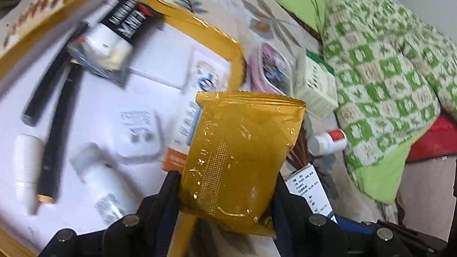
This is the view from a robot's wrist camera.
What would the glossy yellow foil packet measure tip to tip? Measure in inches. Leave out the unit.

2.8

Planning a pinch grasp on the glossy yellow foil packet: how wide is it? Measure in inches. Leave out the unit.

1.9

